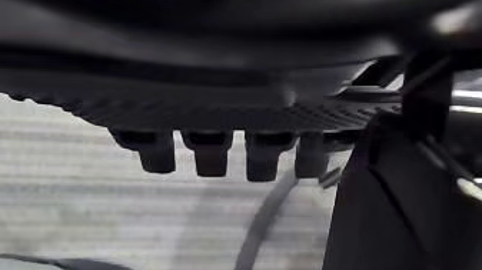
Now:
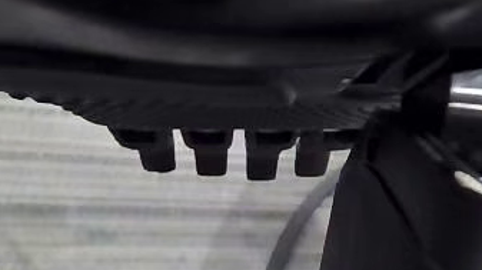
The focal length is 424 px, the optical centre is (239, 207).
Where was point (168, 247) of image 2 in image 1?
[142, 227]
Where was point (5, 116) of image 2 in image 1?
out of view
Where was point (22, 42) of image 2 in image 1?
on the gripper
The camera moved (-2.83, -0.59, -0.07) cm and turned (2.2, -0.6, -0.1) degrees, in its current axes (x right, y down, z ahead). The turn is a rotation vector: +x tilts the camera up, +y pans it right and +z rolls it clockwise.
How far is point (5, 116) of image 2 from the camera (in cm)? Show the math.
In image 1: out of view, so can't triangulate
Depth by eye ≈ 56.6 cm
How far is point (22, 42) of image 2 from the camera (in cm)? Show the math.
In image 1: it moves with the camera, so can't triangulate
Depth by eye ≈ 5.3 cm
